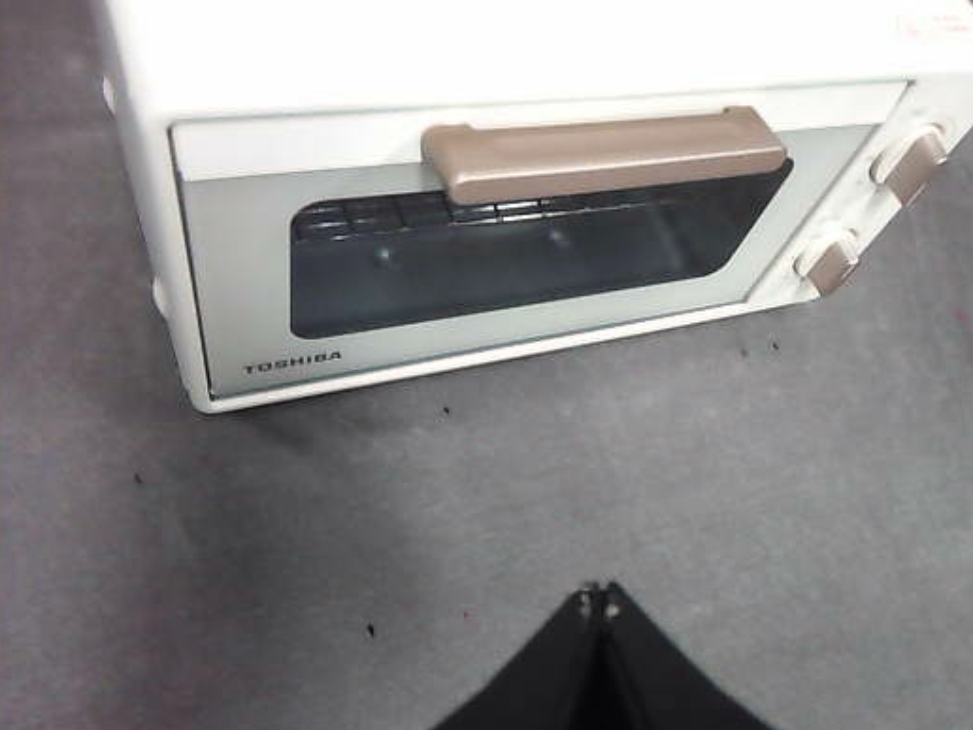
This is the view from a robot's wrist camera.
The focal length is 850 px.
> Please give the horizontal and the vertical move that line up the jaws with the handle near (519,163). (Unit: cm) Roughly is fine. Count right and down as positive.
-3, -6
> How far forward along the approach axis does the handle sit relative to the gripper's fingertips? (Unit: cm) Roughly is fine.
18
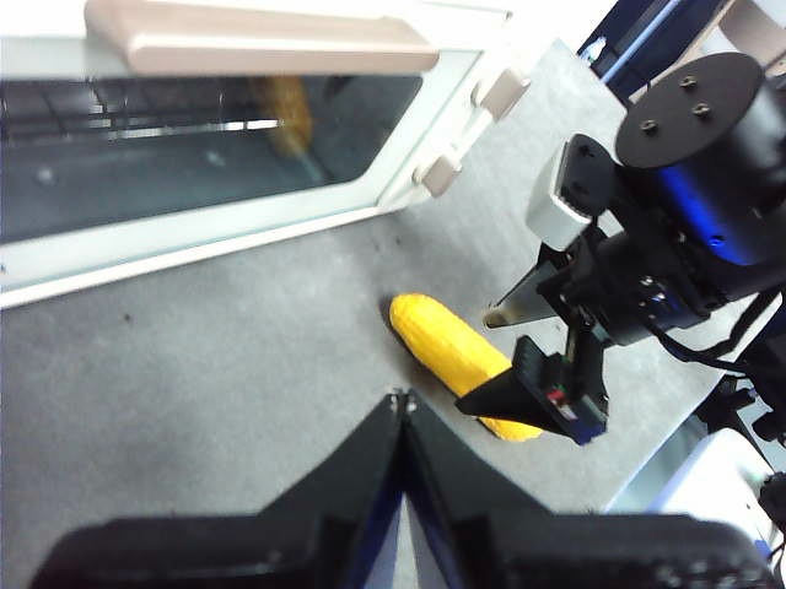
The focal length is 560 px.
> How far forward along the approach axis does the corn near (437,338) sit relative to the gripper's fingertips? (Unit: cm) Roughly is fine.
23
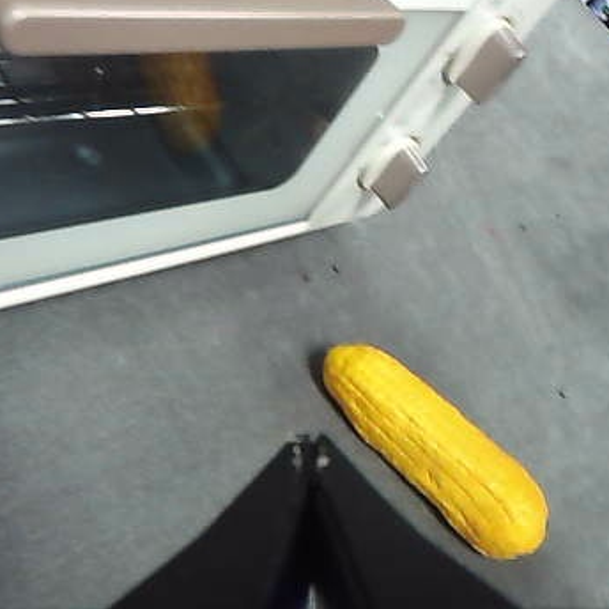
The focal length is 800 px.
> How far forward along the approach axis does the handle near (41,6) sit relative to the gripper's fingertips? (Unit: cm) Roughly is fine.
7
